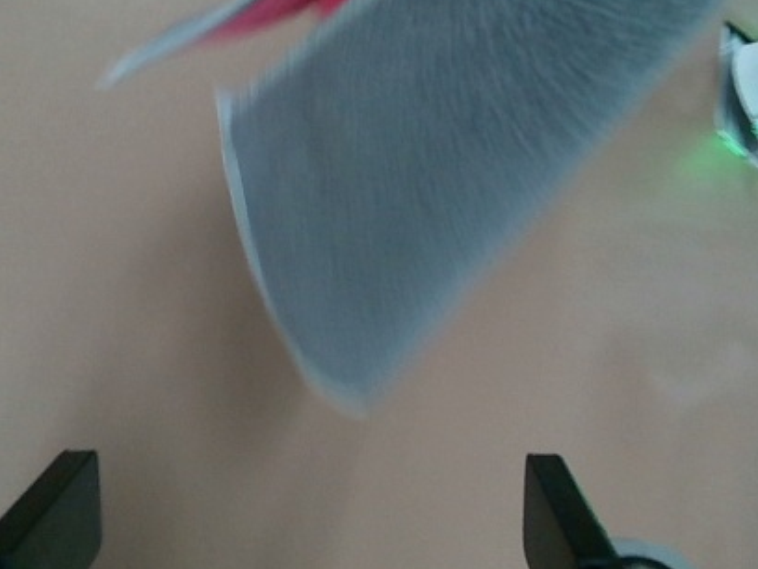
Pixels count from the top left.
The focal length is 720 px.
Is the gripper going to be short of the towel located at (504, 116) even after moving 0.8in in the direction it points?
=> no
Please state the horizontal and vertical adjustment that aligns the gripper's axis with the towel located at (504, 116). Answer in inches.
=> right: 1.7in; up: 3.2in
